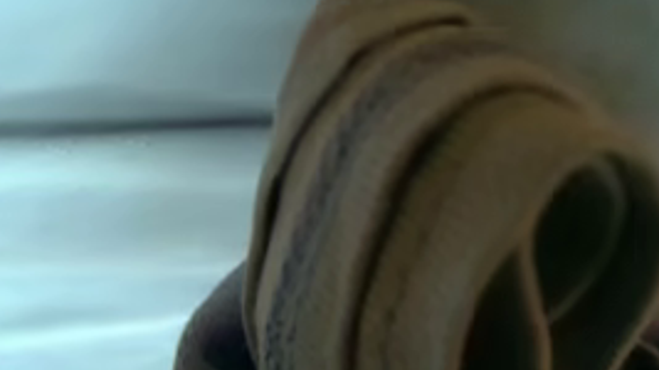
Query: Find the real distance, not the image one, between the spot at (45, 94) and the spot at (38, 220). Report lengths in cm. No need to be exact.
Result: 4 centimetres.
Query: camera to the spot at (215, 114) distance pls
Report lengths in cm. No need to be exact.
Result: 19 centimetres.
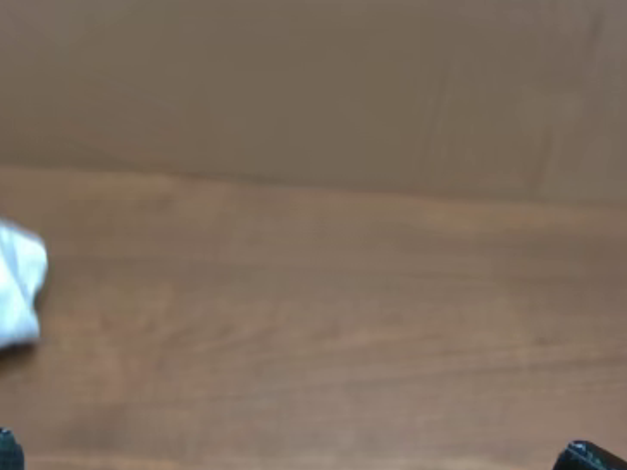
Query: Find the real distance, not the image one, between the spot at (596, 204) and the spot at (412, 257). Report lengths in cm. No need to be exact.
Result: 30 centimetres.
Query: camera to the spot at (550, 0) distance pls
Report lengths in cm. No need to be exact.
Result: 57 centimetres.
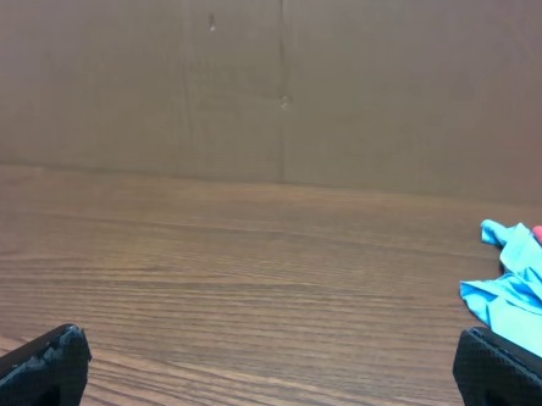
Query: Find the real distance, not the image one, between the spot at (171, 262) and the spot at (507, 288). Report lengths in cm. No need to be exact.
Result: 35 centimetres.
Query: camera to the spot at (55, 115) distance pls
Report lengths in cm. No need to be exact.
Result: 67 centimetres.
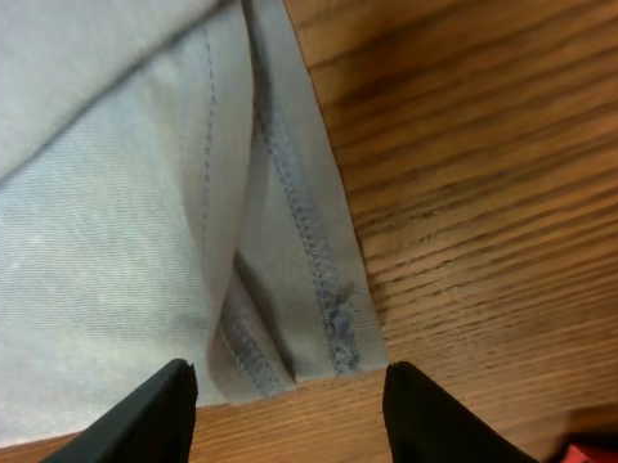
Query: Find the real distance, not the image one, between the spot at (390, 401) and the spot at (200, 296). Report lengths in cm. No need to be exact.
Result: 6 centimetres.
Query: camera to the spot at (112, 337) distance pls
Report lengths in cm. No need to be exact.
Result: 14 centimetres.
